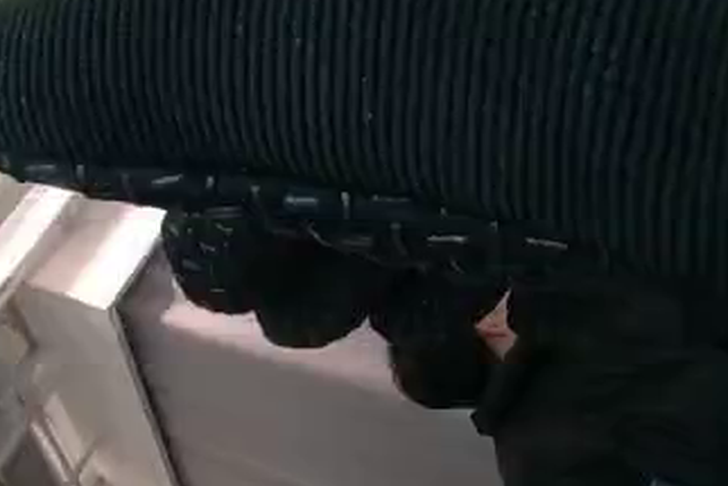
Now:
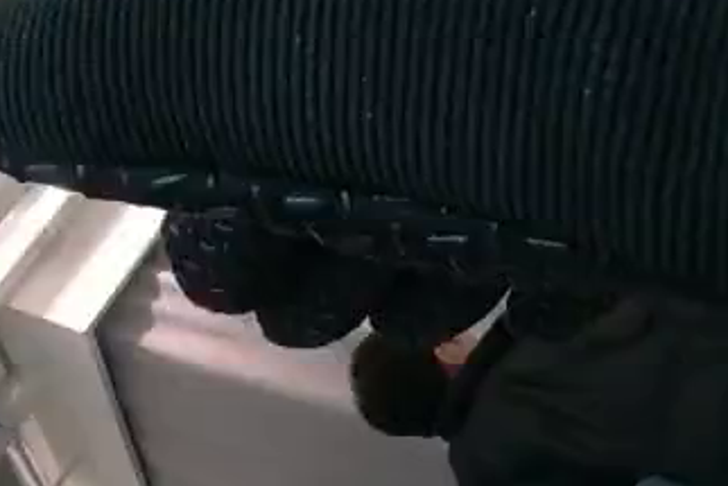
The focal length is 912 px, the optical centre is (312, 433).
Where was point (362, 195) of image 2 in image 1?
on the gripper
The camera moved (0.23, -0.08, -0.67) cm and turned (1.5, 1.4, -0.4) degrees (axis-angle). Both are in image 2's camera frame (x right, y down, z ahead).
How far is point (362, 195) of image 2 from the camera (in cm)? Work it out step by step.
Same point in image 1: it moves with the camera, so can't triangulate
Depth ≈ 7.1 cm
